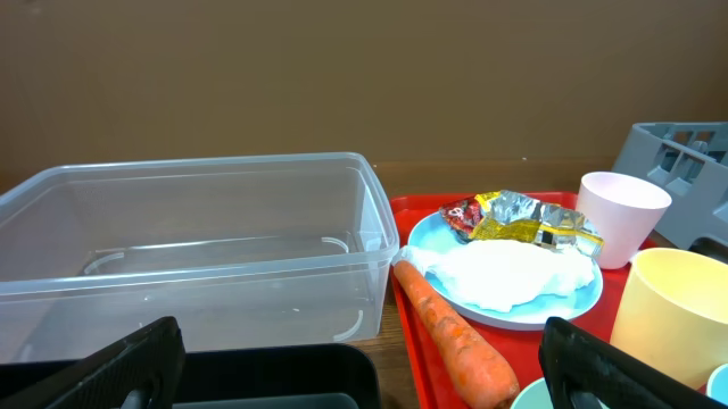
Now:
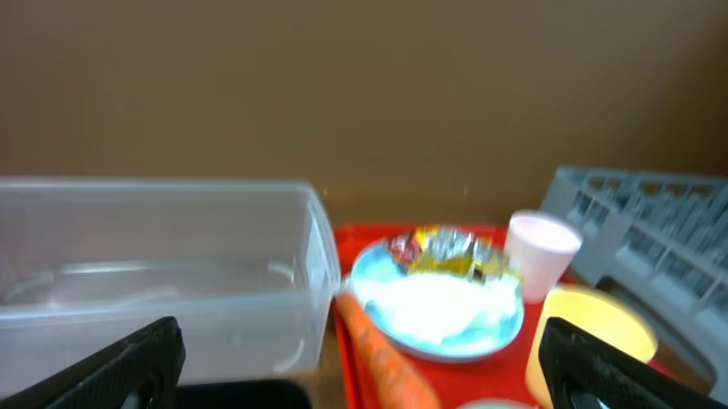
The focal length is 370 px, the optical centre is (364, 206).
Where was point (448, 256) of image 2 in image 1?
[513, 219]
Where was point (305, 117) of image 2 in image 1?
[351, 88]
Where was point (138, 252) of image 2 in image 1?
[197, 228]
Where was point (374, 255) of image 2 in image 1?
[431, 223]
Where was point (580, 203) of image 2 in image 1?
[663, 161]
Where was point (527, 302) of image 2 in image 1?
[607, 267]
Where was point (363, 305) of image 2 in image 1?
[423, 272]
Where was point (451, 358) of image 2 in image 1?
[522, 326]
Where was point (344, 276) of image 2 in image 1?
[401, 243]
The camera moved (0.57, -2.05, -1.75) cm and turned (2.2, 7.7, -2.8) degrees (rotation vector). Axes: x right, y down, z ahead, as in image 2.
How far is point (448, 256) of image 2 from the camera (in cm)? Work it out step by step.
Same point in image 1: (513, 219)
Lens distortion: small
With the camera's turn undone = (513, 219) rotated by (-2.2, -7.7, 2.8) degrees = (457, 238)
Shift in y = 238 - 256 = -18 px
Pixels from centre = 238 - 206 = 32 px
Depth = (focal length * move down - pixels from centre * move ahead) / shift = (370 * (-2.05) - 32 * (-1.75)) / (-18) = (-758.5 - (-56)) / (-18) = -702.5 / (-18) = 39.0 cm
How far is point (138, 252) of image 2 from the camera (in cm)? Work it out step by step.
Same point in image 1: (197, 228)
Lens distortion: small
With the camera's turn undone = (197, 228) rotated by (-2.2, -7.7, 2.8) degrees = (131, 234)
Shift in y = 234 - 252 = -18 px
Pixels from centre = 234 - 206 = 28 px
Depth = (focal length * move down - pixels from centre * move ahead) / shift = (370 * (-2.05) - 28 * (-1.75)) / (-18) = (-758.5 - (-49)) / (-18) = -709.5 / (-18) = 39.4 cm
